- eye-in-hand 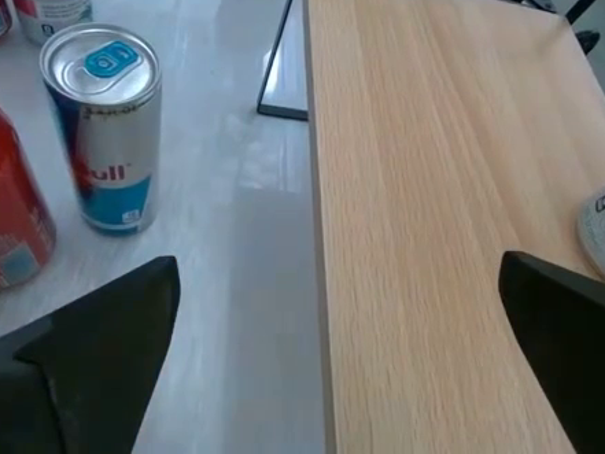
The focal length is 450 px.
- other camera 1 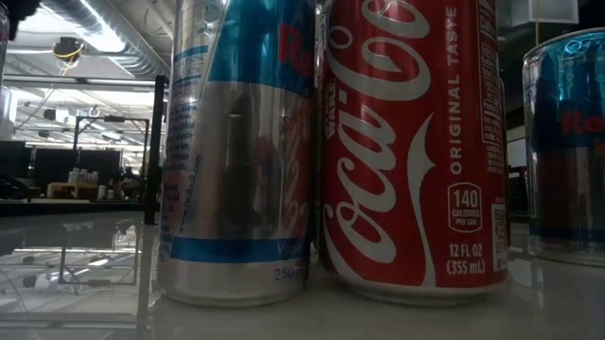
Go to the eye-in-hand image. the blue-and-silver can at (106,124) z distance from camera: 20.7 cm
